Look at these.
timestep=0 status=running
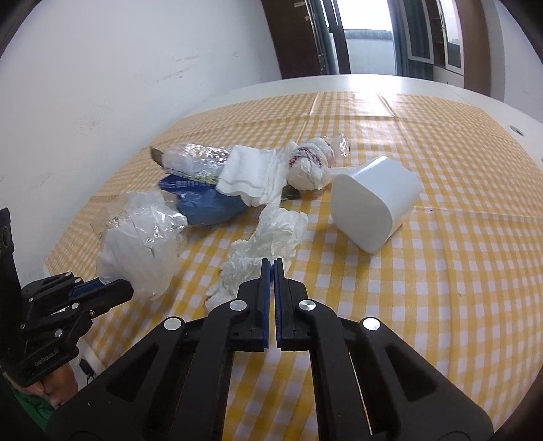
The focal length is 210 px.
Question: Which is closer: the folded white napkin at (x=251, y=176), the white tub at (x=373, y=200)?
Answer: white tub

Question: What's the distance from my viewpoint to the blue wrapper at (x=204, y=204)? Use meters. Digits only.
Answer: 0.207

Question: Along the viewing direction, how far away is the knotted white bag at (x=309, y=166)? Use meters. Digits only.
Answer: 0.212

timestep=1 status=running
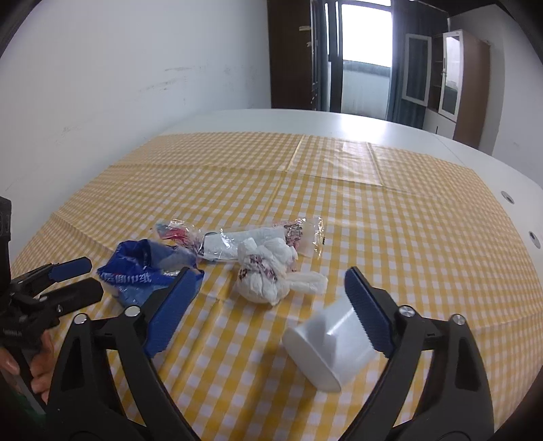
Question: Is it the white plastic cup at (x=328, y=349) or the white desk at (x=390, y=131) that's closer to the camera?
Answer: white plastic cup

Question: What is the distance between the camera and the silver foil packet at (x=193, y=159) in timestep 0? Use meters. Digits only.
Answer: 0.206

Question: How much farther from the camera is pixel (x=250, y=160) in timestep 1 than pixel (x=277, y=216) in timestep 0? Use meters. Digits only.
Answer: 0.306

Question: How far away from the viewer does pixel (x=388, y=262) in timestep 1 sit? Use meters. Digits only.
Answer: 0.225

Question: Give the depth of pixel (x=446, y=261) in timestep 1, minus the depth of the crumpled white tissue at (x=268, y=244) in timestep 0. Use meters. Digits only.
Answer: 0.069

